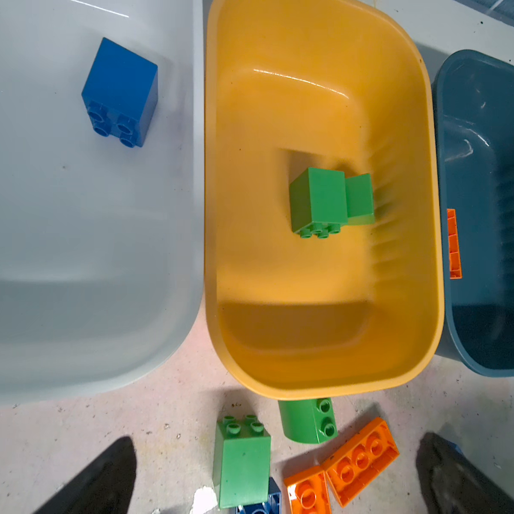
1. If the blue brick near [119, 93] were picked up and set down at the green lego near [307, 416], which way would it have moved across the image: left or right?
Right
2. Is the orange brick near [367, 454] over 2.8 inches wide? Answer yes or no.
No
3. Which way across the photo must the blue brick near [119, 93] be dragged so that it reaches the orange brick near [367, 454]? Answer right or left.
Right
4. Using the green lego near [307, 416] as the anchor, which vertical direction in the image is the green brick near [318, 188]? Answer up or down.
Up
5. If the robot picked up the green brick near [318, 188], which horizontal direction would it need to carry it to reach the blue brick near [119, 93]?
Left
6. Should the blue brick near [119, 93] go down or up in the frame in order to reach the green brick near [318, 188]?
Down
